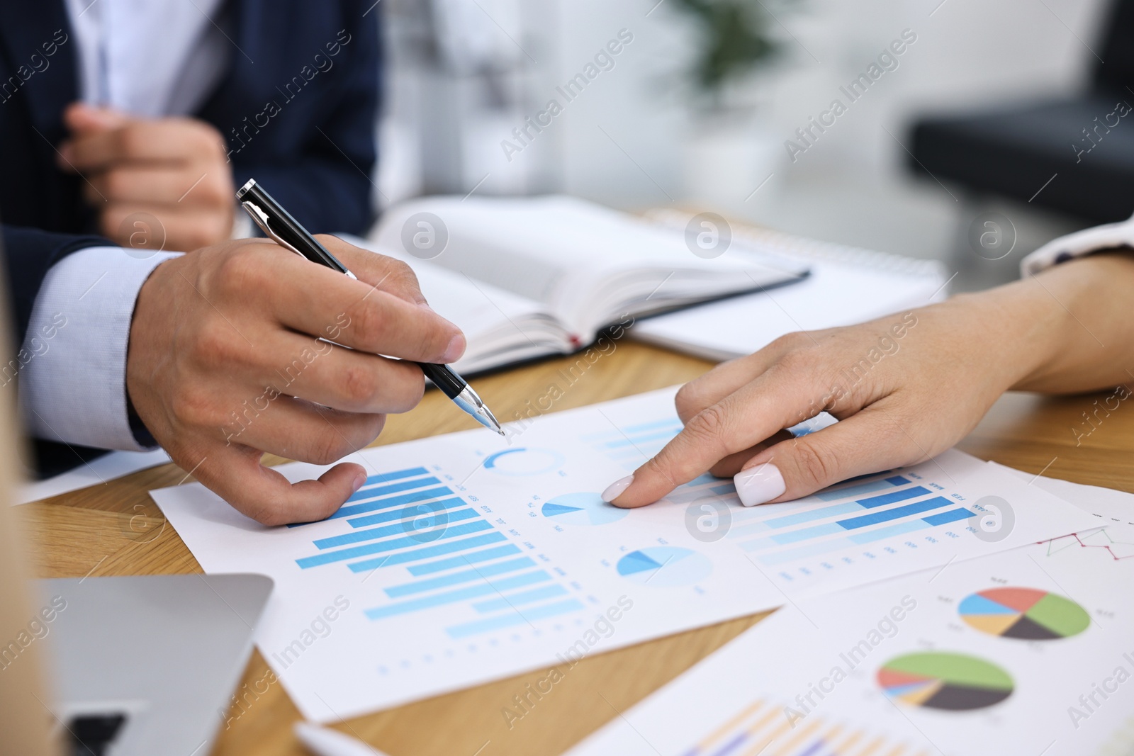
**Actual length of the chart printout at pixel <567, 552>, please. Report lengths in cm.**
27.3

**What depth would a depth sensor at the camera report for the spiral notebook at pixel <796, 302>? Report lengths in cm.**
64.7

